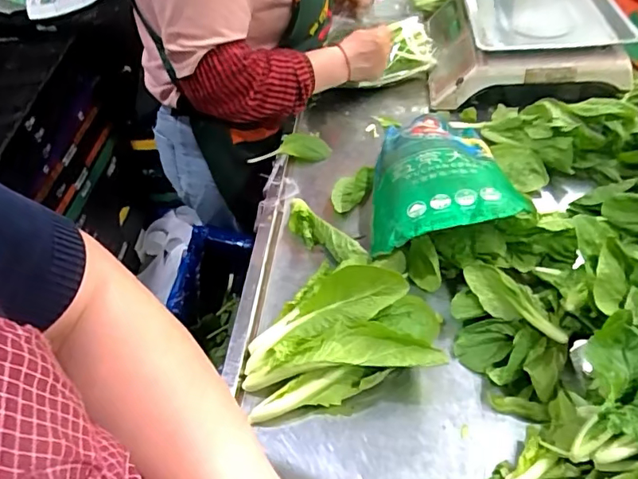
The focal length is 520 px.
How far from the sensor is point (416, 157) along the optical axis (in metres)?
0.693

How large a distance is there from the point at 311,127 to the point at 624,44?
0.511m

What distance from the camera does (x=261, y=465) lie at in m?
0.344

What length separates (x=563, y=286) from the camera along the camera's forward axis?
1.751ft

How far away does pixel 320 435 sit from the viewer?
542mm

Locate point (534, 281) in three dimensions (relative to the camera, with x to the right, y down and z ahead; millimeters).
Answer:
(258, 50, 623)

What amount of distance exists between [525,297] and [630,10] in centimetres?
68.0

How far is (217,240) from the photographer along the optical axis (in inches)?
42.35

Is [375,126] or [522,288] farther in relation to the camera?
[375,126]

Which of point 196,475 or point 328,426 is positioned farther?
point 328,426

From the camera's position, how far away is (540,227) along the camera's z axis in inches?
24.80

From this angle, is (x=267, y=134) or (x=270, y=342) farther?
(x=267, y=134)

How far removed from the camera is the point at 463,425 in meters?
0.527

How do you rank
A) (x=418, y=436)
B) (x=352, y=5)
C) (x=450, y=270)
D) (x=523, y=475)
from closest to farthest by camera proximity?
(x=523, y=475), (x=418, y=436), (x=450, y=270), (x=352, y=5)

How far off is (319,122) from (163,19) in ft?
1.060

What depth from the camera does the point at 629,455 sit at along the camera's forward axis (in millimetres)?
419

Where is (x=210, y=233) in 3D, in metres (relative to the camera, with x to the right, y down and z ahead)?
(-0.224, -0.012, 1.071)

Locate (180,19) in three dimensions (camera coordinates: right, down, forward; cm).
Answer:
(-18.8, -29.8, 70.4)

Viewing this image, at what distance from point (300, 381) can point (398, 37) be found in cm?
65.4

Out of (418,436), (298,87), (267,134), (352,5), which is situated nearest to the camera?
(418,436)

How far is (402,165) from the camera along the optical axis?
697 mm

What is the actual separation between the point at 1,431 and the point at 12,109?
140.5 centimetres
